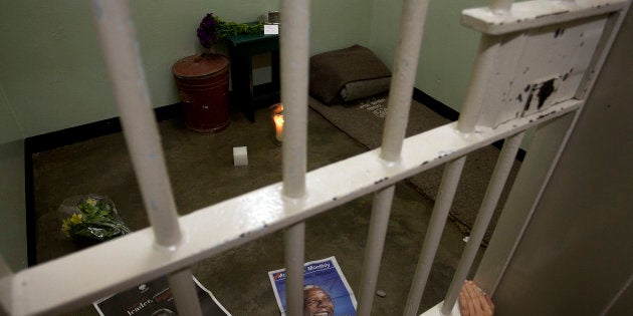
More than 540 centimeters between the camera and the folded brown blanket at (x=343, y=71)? No
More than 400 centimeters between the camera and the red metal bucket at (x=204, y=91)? No
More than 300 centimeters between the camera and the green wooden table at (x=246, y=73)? No
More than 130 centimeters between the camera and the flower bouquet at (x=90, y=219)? Yes
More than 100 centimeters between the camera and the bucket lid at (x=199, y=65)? Yes
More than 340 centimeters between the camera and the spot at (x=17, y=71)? No
